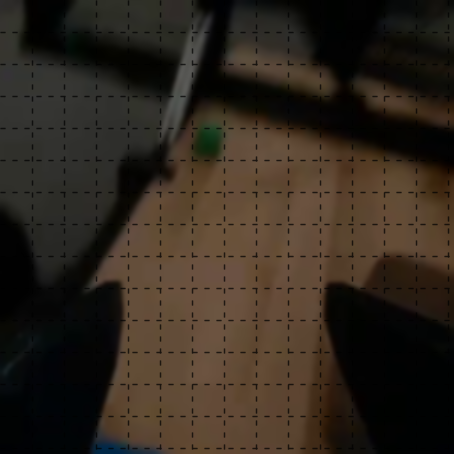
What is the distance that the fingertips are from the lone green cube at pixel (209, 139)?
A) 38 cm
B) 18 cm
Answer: A)
